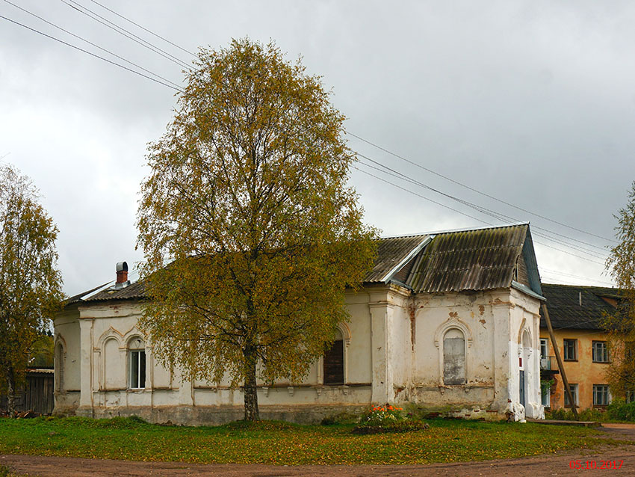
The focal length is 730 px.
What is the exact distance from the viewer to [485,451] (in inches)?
661

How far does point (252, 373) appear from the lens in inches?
911

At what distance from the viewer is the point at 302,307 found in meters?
22.6

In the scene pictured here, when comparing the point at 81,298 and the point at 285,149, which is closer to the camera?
the point at 285,149

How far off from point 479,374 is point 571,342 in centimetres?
2276

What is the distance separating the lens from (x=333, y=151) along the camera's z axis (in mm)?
23922

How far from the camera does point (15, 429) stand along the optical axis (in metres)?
24.9

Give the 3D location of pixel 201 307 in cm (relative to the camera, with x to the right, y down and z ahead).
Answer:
(-361, 215, 2273)

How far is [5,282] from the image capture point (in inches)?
1236

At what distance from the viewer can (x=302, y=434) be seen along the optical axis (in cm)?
2144

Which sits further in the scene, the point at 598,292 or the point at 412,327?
the point at 598,292

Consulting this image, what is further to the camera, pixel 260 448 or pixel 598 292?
pixel 598 292

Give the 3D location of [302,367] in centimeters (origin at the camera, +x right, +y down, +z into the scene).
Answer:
(-48, 406, 2306)

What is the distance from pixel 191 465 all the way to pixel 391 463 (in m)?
4.23

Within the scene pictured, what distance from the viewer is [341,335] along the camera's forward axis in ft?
87.1

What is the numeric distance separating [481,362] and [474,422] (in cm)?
212

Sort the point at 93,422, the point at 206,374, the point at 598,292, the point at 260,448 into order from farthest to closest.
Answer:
the point at 598,292
the point at 93,422
the point at 206,374
the point at 260,448

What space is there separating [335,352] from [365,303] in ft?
6.94

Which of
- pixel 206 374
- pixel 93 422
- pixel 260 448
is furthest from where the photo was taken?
pixel 93 422

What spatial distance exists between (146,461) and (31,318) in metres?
17.8

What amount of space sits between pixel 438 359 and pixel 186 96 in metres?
12.8

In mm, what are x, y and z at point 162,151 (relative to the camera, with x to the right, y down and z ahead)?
(-4964, -2787, 23438)

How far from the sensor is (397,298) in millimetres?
26516
